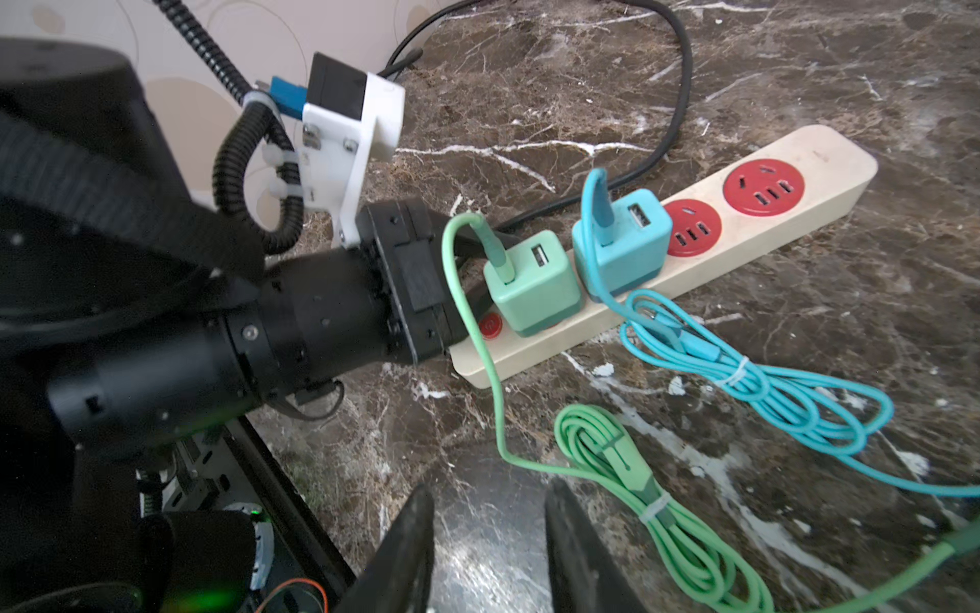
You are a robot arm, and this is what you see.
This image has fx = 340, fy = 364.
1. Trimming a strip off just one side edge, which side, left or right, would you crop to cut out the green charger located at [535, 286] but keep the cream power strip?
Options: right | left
left
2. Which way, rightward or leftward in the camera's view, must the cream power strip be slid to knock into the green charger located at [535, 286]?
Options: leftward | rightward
leftward
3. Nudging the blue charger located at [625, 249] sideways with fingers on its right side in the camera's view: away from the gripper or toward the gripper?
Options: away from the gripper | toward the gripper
toward the gripper
